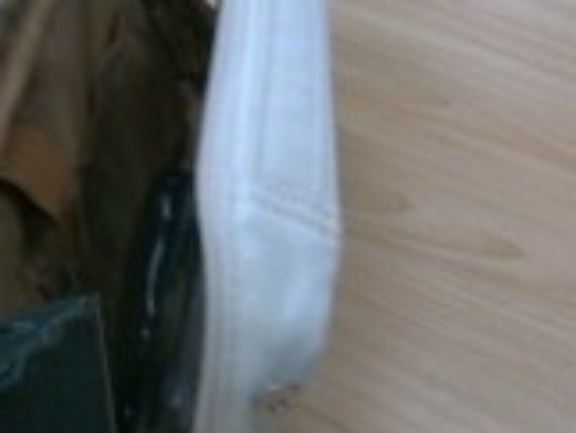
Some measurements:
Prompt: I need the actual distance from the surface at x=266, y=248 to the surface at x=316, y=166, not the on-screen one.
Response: 32 millimeters

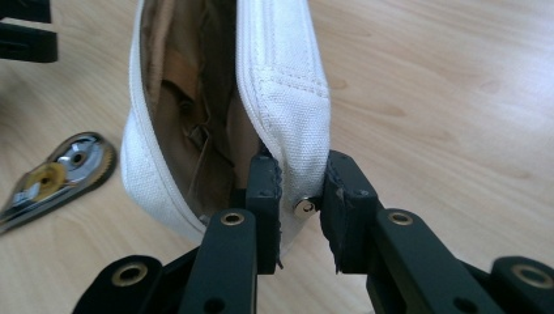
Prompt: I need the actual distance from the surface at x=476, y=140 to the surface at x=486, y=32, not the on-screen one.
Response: 114 millimeters

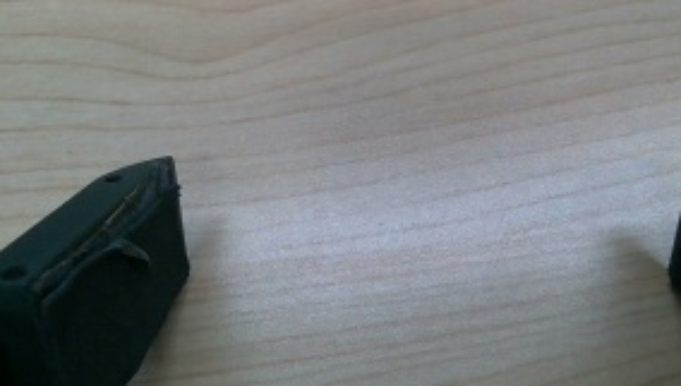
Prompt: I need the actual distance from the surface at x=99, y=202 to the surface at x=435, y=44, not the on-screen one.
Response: 77 millimeters

